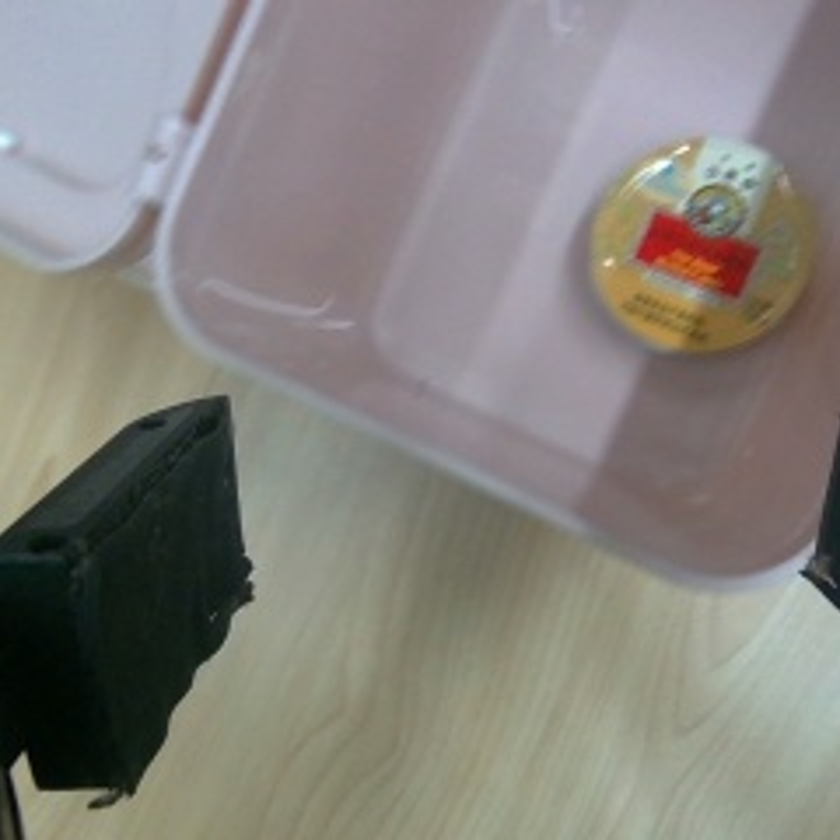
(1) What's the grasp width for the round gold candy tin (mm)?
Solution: 74
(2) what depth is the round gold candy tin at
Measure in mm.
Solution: 260
